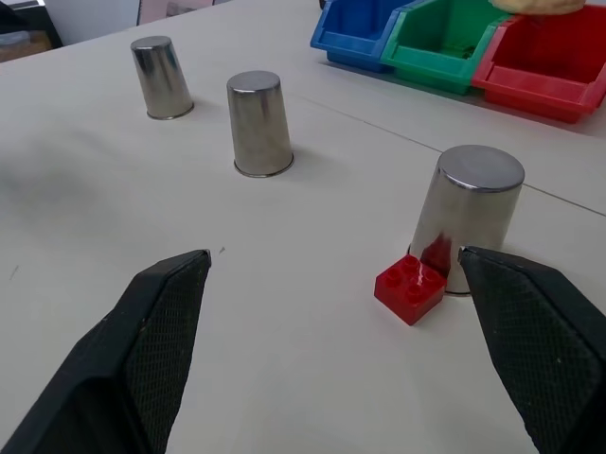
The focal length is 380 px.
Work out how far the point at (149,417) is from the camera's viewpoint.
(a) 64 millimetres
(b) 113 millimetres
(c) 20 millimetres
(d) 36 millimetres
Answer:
a
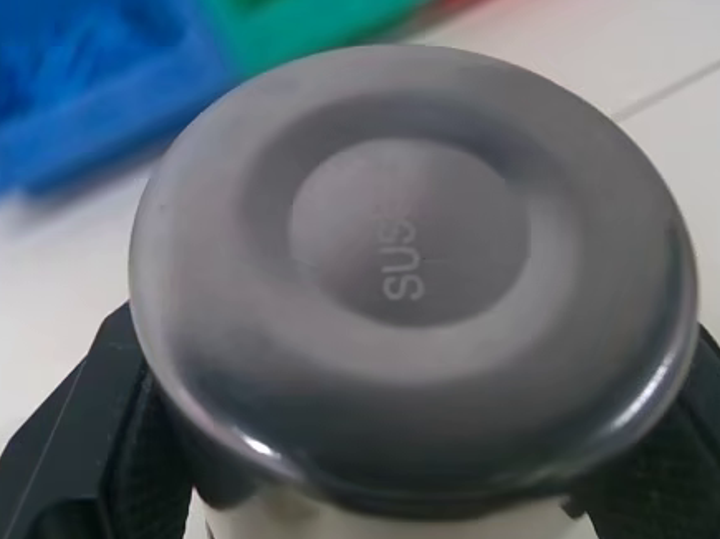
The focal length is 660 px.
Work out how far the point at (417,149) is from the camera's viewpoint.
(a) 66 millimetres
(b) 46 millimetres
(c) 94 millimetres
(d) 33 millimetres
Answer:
a
